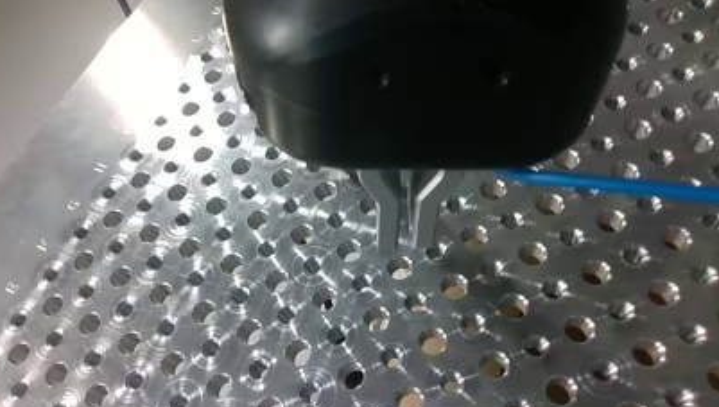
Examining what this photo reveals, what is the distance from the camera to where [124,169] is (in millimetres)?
239

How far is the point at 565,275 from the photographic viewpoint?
0.18 metres

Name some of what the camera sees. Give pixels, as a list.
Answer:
- blue cable (624, 187)

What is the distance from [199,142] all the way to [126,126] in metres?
0.04

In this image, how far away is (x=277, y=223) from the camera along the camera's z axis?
210 millimetres

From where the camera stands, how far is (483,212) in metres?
0.19

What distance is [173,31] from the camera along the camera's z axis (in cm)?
28.0

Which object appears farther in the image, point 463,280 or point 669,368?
point 463,280

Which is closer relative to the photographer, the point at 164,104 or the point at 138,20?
the point at 164,104

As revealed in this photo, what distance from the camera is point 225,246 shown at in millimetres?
209

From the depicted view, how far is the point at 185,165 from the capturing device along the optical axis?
0.23 metres

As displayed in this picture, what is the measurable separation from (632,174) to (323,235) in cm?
11.1

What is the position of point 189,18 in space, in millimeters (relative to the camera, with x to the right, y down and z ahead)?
(-87, -94, 282)

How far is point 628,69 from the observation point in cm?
21.5

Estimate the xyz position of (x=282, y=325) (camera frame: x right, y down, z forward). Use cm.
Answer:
(-2.7, 4.2, 18.8)

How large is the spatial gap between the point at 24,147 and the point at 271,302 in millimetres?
154

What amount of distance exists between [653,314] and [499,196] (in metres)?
0.06

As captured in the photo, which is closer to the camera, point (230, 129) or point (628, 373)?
point (628, 373)
